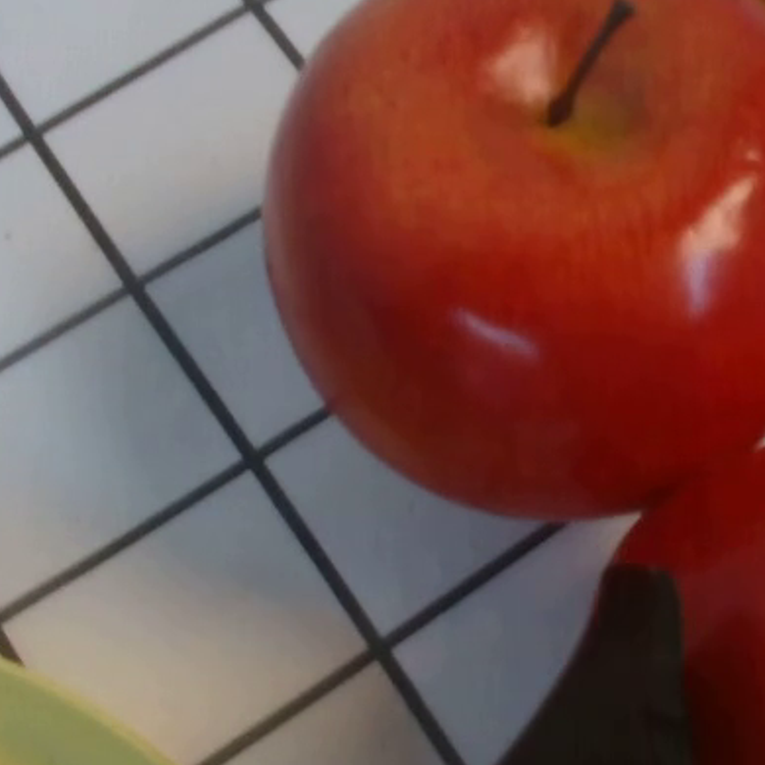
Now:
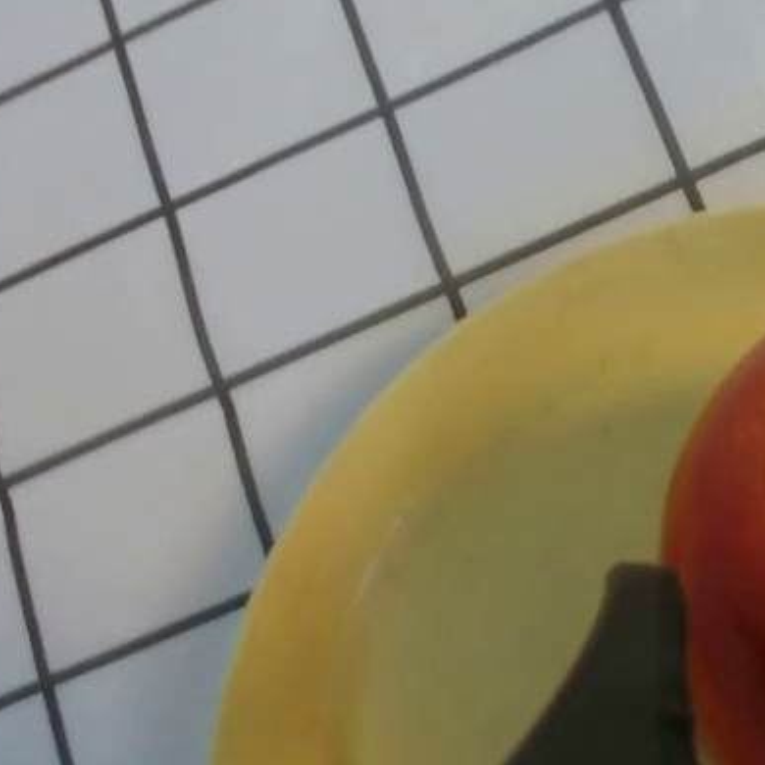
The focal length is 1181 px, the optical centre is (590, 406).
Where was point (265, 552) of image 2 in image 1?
out of view
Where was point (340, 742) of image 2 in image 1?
out of view
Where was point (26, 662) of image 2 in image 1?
out of view
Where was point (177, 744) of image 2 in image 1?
out of view
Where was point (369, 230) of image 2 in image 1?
out of view
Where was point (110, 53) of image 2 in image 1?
out of view
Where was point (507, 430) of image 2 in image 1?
out of view
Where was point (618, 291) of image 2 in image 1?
out of view
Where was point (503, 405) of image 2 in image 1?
out of view
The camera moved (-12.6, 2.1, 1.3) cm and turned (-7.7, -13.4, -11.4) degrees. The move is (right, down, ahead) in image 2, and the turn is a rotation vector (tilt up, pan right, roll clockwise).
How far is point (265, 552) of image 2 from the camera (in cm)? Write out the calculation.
In image 1: out of view, so can't triangulate
Depth ≈ 23.4 cm
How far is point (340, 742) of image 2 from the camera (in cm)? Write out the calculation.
In image 1: out of view, so can't triangulate
Depth ≈ 21.6 cm
